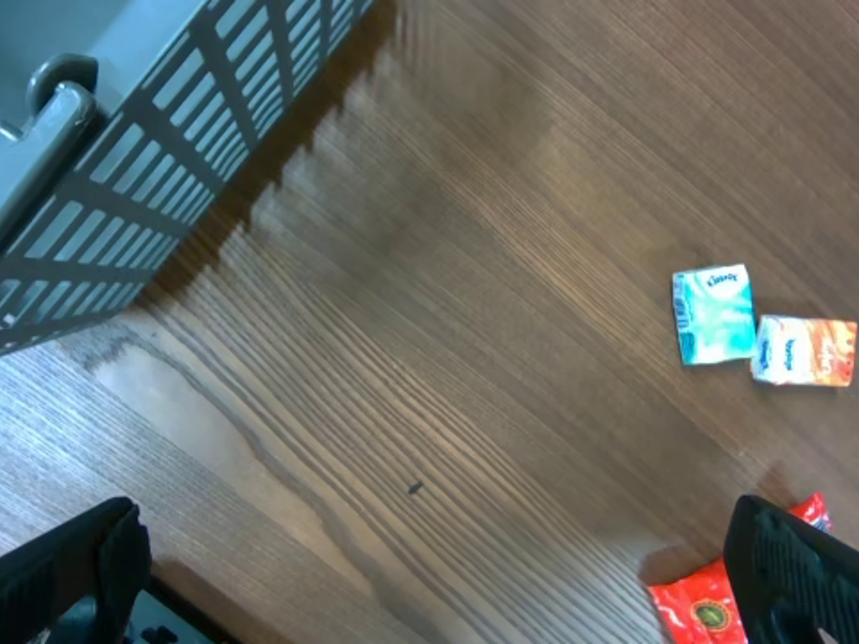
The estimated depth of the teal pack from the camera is 0.44 meters.
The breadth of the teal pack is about 0.06 meters.
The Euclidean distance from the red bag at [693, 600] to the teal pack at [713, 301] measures 0.24 meters.
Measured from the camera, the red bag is 0.46 meters away.
